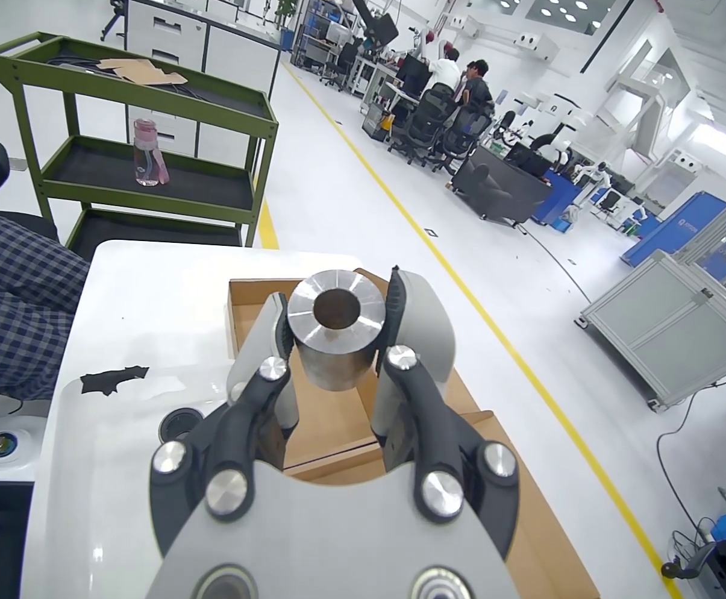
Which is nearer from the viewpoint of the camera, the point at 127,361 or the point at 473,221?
the point at 127,361

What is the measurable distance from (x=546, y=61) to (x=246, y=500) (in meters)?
6.722

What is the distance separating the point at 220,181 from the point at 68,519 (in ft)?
3.758

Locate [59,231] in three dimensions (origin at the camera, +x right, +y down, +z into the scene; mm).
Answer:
(-1299, -291, 1100)

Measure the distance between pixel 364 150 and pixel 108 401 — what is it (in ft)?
11.700

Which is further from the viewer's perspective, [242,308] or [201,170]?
[201,170]

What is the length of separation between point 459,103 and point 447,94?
0.318 m

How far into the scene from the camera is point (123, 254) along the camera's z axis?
527 mm

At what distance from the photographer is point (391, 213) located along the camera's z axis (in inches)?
97.43

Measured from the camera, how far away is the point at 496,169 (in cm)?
310.9

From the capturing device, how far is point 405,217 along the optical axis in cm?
252.5

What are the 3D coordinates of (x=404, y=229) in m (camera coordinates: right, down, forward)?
(0.336, -0.570, 2.350)

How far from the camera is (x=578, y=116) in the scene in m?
2.611

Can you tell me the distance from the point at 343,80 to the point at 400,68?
1.807 m

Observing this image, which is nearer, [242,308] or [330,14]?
[242,308]

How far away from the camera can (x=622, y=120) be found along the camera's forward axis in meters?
4.015

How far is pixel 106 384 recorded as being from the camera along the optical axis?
1.027ft

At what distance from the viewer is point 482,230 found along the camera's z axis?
302.8 centimetres

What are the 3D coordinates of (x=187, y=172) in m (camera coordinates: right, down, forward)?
(-0.692, -0.501, 1.077)

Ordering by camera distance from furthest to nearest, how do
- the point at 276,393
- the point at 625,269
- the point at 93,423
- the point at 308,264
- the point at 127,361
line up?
the point at 625,269 > the point at 308,264 > the point at 127,361 > the point at 93,423 > the point at 276,393

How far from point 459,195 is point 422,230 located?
1.478 metres

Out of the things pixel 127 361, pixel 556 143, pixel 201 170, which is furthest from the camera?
pixel 556 143

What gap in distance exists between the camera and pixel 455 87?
130.44 inches
